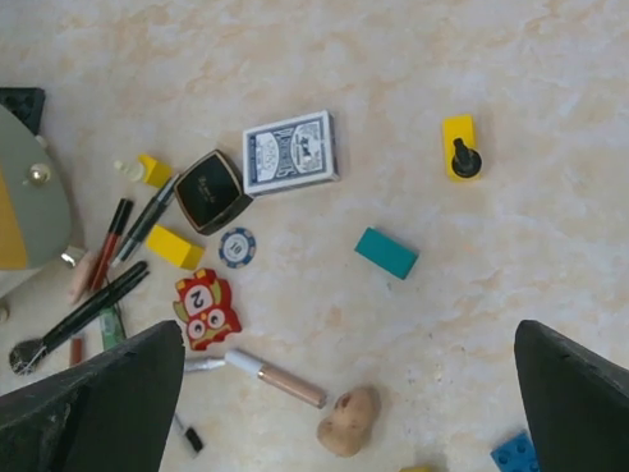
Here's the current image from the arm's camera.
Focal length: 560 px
Give the straight-line distance between the blue block seen at <376, 246> and the tool tip. (Unit: metres) Answer in JSON.
Answer: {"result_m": 0.335}
depth of the poker chip
(Unit: metres) Answer in JSON.
Answer: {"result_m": 0.538}
What lateral offset separates the poker chip from the gripper's fingertips? (Unit: metres) Answer in JSON. Count right as positive.
Answer: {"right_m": -0.118}
